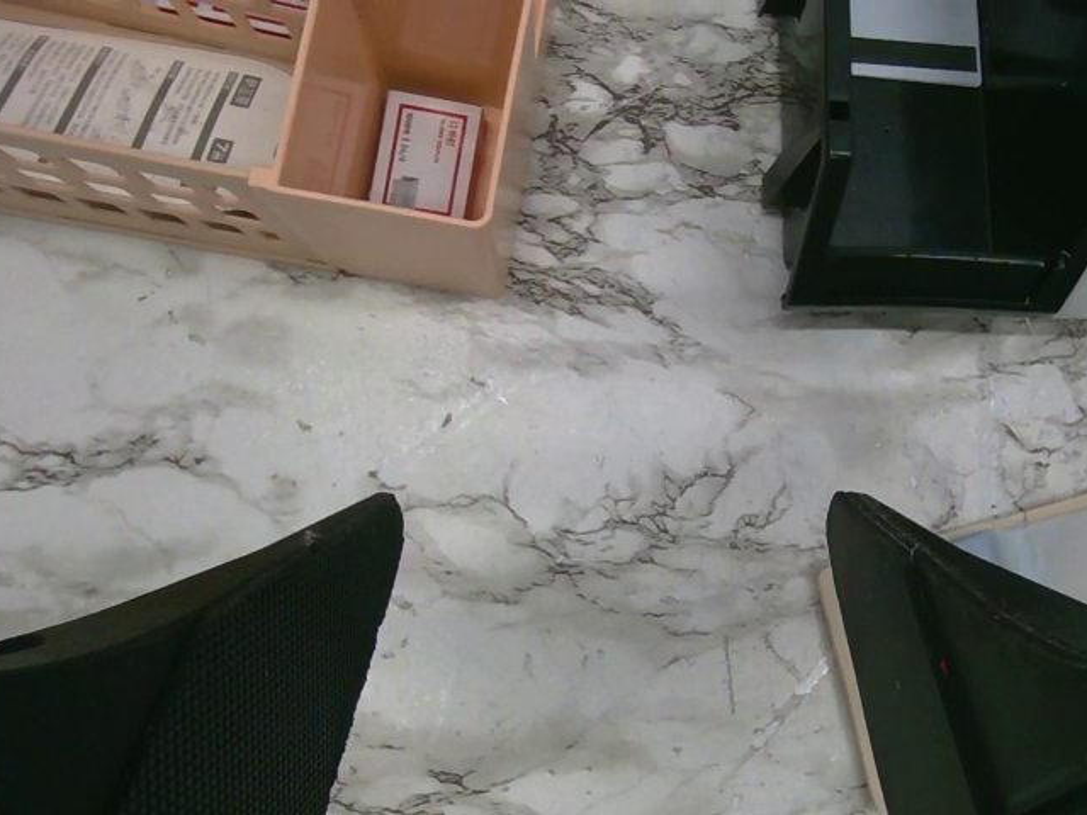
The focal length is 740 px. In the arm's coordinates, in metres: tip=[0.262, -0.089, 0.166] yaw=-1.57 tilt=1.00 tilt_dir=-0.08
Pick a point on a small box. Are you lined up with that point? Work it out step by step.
Small box: at (430, 126)
Spot straight below the gripper: (578, 505)
Gap right in the image ≈ -0.062 m
Gap up in the image ≈ 0.150 m
Image right, in the arm's axes = (cos(yaw), sin(yaw)) = (cos(-1.57), sin(-1.57)) = (0.001, -1.000)
Image up, in the arm's axes = (-sin(yaw), cos(yaw)) = (1.000, 0.001)
Move = gap right · image right + gap up · image up = -0.062 · (0.001, -1.000) + 0.150 · (1.000, 0.001) = (0.150, 0.062) m
New position = tip + move = (0.262, -0.089) + (0.150, 0.062) = (0.412, -0.027) m
Length of the move = √(0.150² + 0.062²) = 0.162 m
Lined up (within 0.02 m)? 0.162 ≥ 0.02, so no
